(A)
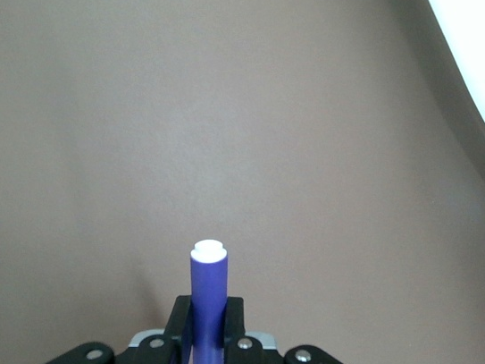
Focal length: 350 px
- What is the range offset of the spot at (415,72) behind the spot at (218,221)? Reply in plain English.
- The gap is 0.09 meters.
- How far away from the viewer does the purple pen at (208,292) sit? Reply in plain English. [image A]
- That's 0.15 meters.
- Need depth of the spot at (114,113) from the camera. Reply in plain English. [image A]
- Its depth is about 0.36 meters.
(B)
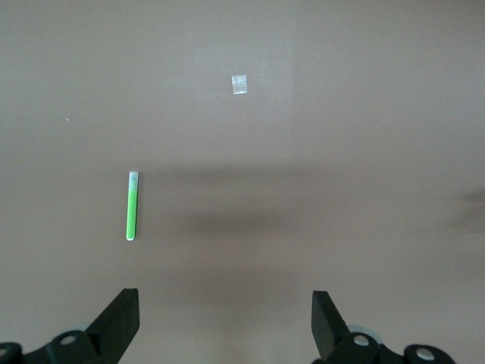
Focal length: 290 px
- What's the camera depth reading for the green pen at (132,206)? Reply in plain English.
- I'd say 0.54 meters.
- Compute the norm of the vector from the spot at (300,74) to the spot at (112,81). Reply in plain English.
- Roughly 0.32 meters in a straight line.
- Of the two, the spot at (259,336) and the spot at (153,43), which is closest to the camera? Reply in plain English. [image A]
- That would be the spot at (259,336).
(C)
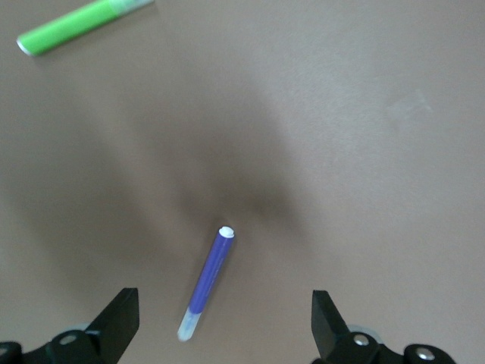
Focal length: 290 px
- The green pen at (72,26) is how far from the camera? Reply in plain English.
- Roughly 0.26 meters from the viewpoint.
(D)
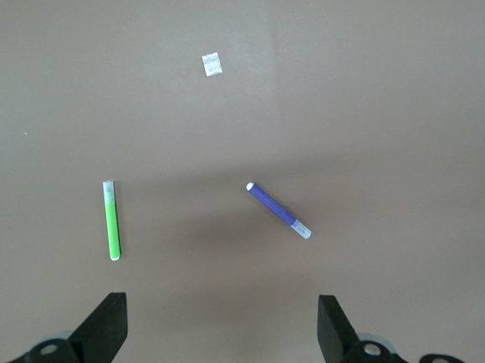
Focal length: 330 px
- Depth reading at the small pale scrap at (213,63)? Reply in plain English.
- Close to 0.48 meters.
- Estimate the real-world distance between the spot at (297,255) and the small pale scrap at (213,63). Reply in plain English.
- Somewhere around 0.34 meters.
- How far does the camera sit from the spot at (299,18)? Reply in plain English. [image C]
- Roughly 0.24 meters from the viewpoint.
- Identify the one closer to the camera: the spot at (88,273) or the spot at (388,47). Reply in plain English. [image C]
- The nearer one is the spot at (388,47).
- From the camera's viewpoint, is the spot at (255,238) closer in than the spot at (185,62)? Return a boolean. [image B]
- False
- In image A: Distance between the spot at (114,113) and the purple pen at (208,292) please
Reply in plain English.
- That's roughly 0.27 meters.
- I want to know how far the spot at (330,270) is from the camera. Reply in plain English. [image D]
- Roughly 0.55 meters.
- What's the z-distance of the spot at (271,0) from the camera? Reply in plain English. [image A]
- Maybe 0.42 meters.
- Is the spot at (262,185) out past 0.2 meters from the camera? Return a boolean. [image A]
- True
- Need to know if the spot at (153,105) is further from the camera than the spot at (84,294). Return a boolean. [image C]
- False
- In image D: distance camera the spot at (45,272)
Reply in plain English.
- Close to 0.54 meters.
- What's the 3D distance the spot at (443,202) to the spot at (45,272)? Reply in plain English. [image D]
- The distance is about 0.67 meters.
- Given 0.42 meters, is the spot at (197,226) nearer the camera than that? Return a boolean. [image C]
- True
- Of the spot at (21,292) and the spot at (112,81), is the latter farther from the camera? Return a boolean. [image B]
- False
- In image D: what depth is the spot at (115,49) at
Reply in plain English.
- The camera is 0.47 meters from the spot at (115,49).
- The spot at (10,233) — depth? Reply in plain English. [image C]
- It's roughly 0.32 meters from the lens.
